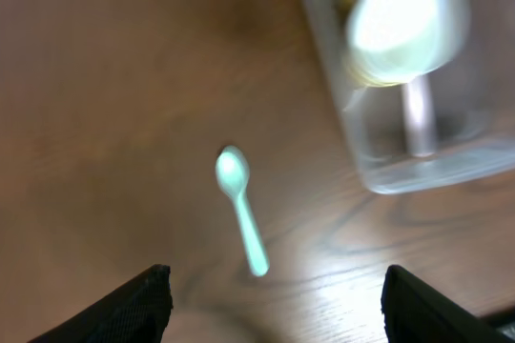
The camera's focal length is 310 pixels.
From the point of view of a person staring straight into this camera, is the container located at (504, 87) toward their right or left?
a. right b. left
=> b
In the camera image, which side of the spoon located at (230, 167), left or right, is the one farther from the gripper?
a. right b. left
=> b
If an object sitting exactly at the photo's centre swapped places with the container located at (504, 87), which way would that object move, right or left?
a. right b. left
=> a
